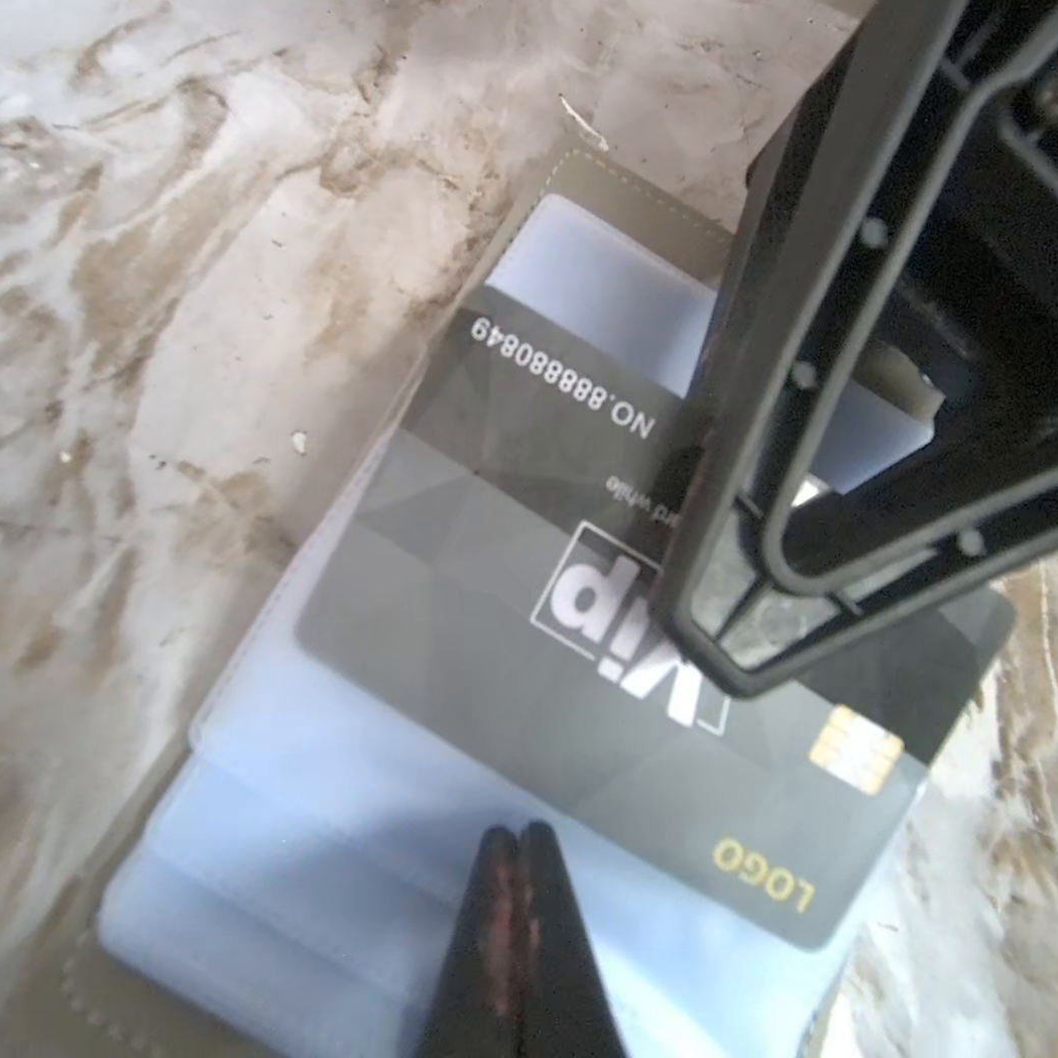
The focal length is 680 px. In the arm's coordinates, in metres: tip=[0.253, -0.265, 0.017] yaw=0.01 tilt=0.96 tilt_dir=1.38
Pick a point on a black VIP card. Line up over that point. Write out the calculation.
Black VIP card: at (504, 633)
Spot straight below the gripper: (501, 861)
Error right in the picture: about -0.006 m
Error up in the picture: about 0.025 m
Picture right, in the arm's axes = (cos(yaw), sin(yaw)) = (cos(0.01), sin(0.01)) = (1.000, 0.010)
Picture up, in the arm's axes = (-sin(yaw), cos(yaw)) = (-0.010, 1.000)
Move = error right * picture right + error up * picture up = -0.006 * (1.000, 0.010) + 0.025 * (-0.010, 1.000) = (-0.006, 0.025) m
New position = tip + move = (0.253, -0.265) + (-0.006, 0.025) = (0.247, -0.240) m
Length of the move = sqrt((-0.006)^2 + 0.025^2) = 0.026 m
Lined up before the move (within 0.02 m)? 0.026 >= 0.02, so no
